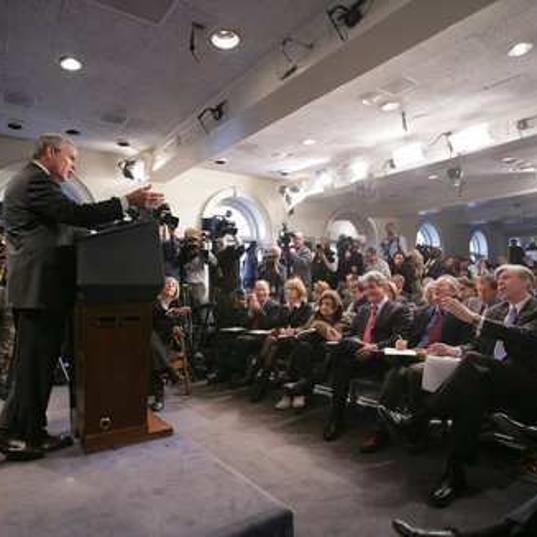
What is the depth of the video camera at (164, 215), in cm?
197.1
